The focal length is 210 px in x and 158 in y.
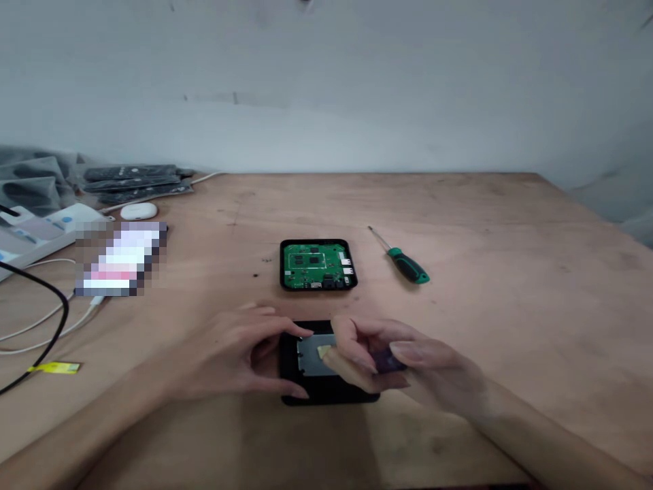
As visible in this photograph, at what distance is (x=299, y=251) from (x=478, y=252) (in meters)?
0.306

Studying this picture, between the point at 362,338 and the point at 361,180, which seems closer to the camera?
the point at 362,338

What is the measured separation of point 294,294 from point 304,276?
37 millimetres

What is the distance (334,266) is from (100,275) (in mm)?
356

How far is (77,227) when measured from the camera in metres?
0.295

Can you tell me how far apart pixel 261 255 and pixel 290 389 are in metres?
0.226

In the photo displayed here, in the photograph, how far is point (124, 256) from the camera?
0.970 ft

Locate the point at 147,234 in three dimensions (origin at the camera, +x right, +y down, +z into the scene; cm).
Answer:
(-31.4, -2.5, 33.0)

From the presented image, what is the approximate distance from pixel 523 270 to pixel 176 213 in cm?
61.7

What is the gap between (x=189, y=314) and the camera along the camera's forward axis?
264 mm

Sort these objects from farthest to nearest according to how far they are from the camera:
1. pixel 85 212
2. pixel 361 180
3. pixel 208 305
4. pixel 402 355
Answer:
1. pixel 361 180
2. pixel 85 212
3. pixel 208 305
4. pixel 402 355

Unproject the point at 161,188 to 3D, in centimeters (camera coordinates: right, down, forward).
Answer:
(-32.8, -14.8, 37.8)

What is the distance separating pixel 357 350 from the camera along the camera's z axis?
0.512 ft

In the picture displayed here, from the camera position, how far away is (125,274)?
29.6 cm

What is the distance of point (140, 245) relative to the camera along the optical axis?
1.036ft

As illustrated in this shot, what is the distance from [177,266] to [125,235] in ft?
0.358

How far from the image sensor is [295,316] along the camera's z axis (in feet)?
0.927

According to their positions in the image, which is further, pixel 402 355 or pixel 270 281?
pixel 270 281

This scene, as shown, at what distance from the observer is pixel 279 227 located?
38.4 centimetres

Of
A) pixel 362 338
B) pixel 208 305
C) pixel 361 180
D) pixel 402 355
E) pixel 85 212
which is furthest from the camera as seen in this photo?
pixel 361 180

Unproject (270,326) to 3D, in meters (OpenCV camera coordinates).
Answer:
(-0.058, 0.111, 0.212)

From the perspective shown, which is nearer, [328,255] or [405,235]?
[328,255]

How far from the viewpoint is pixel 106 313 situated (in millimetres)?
247
